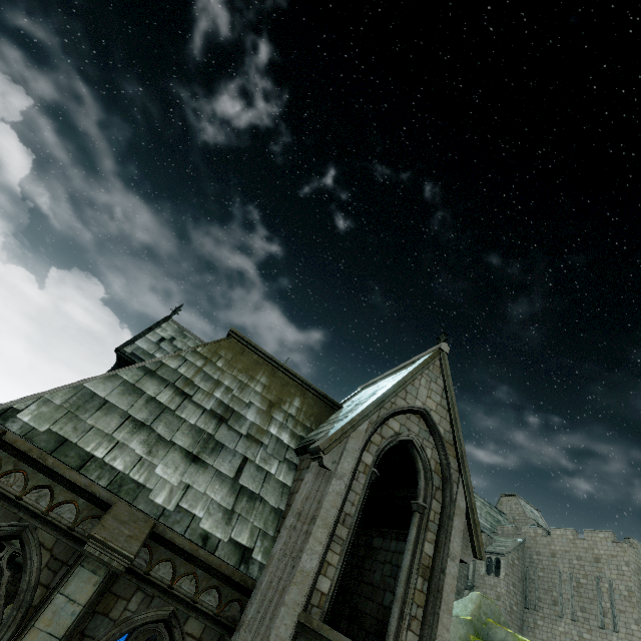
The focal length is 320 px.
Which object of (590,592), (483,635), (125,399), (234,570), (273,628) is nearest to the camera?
(273,628)

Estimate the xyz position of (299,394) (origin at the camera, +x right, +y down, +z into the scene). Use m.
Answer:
(-0.78, 2.79, 12.16)

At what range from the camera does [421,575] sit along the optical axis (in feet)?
25.7

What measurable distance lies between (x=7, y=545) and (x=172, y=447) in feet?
10.2

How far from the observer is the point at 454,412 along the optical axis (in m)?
10.4

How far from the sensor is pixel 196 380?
9.82 metres

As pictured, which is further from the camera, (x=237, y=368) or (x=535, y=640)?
(x=535, y=640)

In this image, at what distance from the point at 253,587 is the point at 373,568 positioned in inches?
196

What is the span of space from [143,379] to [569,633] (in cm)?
4026

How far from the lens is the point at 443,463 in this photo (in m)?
9.57

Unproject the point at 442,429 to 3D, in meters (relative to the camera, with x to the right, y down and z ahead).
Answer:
(3.79, 3.38, 9.98)

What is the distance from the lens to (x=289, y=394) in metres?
11.8

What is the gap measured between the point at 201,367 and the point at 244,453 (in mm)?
3070

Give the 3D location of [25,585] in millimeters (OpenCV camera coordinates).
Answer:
(-5281, 4743, 5738)

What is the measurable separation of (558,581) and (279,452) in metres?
37.3

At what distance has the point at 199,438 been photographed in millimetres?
8547

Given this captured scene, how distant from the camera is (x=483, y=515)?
40.2m

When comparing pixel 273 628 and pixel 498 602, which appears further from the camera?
pixel 498 602

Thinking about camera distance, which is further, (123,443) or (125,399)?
(125,399)

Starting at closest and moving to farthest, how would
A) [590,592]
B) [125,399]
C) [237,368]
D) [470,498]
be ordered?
[125,399] < [470,498] < [237,368] < [590,592]

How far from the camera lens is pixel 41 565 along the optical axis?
5.93 meters

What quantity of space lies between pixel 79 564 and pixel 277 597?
370 centimetres

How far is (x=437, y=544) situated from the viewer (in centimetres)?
834
